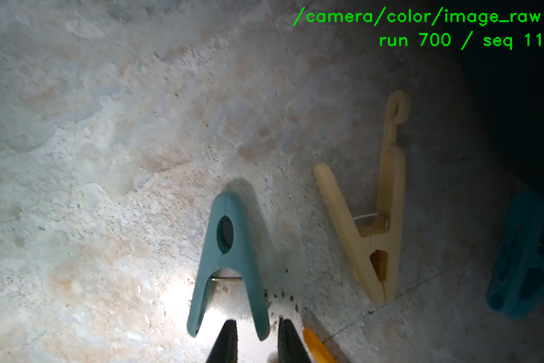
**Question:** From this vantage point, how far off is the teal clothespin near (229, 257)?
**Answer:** 4 inches

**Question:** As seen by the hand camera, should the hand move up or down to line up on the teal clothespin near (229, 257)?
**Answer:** up

